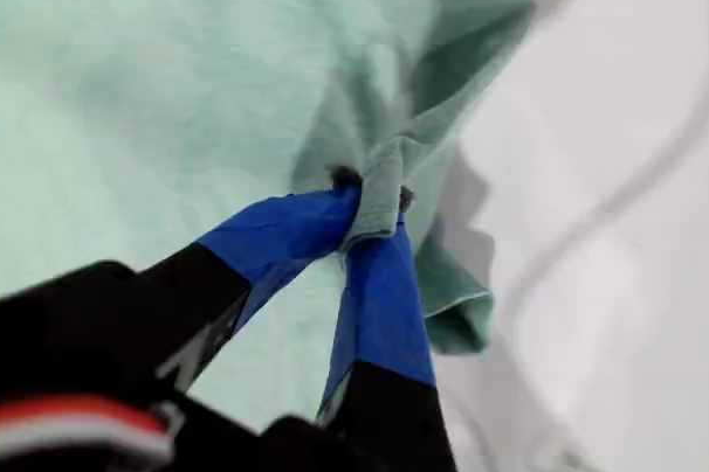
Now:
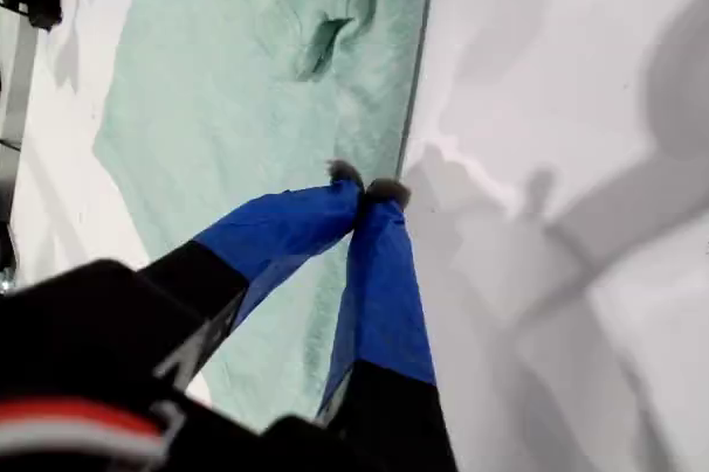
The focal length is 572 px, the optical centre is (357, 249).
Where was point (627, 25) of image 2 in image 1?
[493, 250]
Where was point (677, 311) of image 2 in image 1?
[547, 422]
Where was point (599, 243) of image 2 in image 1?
[496, 383]
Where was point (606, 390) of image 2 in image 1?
[513, 470]
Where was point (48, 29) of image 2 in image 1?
out of view
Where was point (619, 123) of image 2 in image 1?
[497, 310]
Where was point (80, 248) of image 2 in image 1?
out of view
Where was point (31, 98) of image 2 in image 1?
out of view
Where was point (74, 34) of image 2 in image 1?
out of view
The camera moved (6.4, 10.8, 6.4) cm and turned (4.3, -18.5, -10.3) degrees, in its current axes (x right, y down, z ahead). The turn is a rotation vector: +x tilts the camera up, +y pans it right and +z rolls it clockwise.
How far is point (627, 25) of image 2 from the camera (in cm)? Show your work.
In image 1: (493, 250)
Lens distortion: small
Corrected for the turn = (493, 250) rotated by (-4.3, 18.5, 10.3) degrees = (706, 343)
Disparity in y = 343 - 25 = 318 px
Pixels from centre = 343 - 249 = 94 px
Depth = (focal length * move down - pixels from centre * move ahead) / disparity = (572 * 10.8 - 94 * 6.4) / 318 = (6177.6 - 601.6) / 318 = 5576 / 318 = 17.5 cm
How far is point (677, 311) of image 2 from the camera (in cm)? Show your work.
In image 1: (547, 422)
Lens distortion: small
Corrected for the turn = (547, 422) rotated by (-4.3, 18.5, 10.3) degrees = (746, 563)
Disparity in y = 563 - 311 = 252 px
Pixels from centre = 563 - 249 = 314 px
Depth = (focal length * move down - pixels from centre * move ahead) / disparity = (572 * 10.8 - 314 * 6.4) / 252 = (6177.6 - 2009.6) / 252 = 4168 / 252 = 16.5 cm
